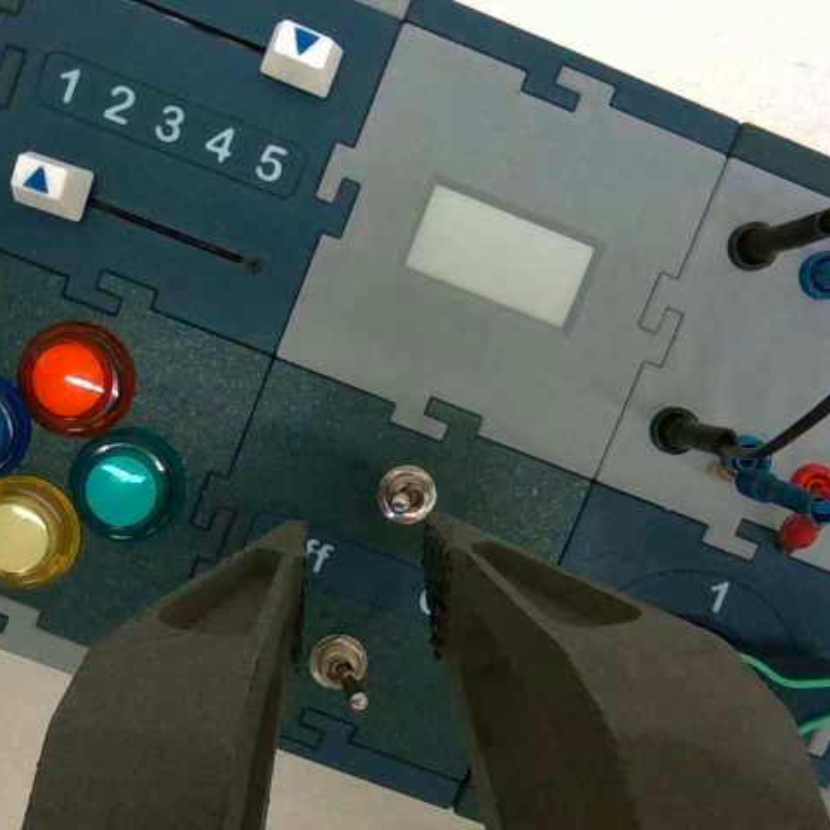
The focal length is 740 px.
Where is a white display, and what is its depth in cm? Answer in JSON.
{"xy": [502, 255], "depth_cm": 21.0}
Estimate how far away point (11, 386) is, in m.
0.210
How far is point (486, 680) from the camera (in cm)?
11.6
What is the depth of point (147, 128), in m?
0.205
